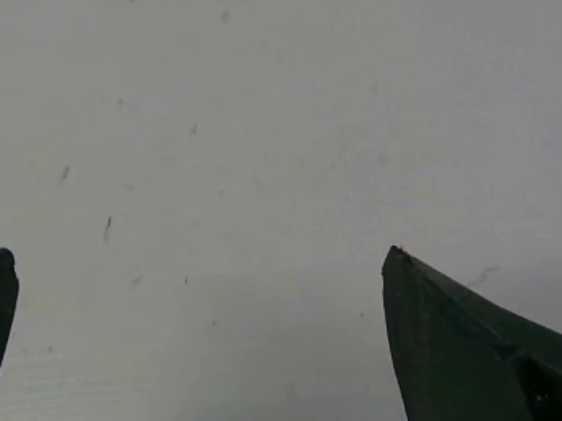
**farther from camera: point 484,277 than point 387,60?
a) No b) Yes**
a) No

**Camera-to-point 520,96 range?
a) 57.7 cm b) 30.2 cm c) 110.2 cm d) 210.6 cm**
b) 30.2 cm

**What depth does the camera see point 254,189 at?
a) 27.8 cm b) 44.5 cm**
a) 27.8 cm

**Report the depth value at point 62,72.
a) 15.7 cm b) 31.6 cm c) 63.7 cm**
b) 31.6 cm

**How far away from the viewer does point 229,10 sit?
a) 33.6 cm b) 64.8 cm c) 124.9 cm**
a) 33.6 cm

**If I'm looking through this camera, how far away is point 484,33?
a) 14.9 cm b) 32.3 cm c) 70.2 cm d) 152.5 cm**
b) 32.3 cm

